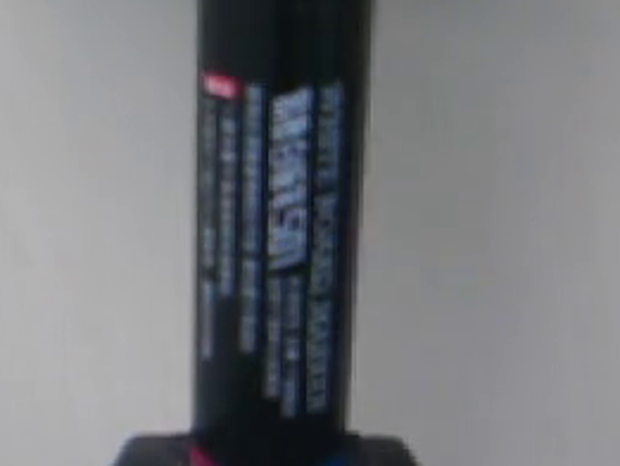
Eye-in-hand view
Prompt: How far is point (165, 348) from where the picture was taken?
1. 30.4 centimeters
2. 21.6 centimeters
3. 15.4 centimeters
Response: 3

Prompt: Quick check: how far is point (576, 329) from point (105, 103)?
1. 6.7 centimeters
2. 11.4 centimeters
Response: 1

Prompt: Using depth, how far is point (271, 150) from point (46, 196)?
1. 3.5 centimeters
2. 6.8 centimeters
Response: 2

Prompt: Which is closer to the camera if you compare point (271, 150) and point (576, 329)?
1. point (271, 150)
2. point (576, 329)
Response: 1

Prompt: How far is point (165, 348) from point (79, 84)?
1. 3.7 centimeters
2. 2.4 centimeters
3. 5.6 centimeters
Response: 1

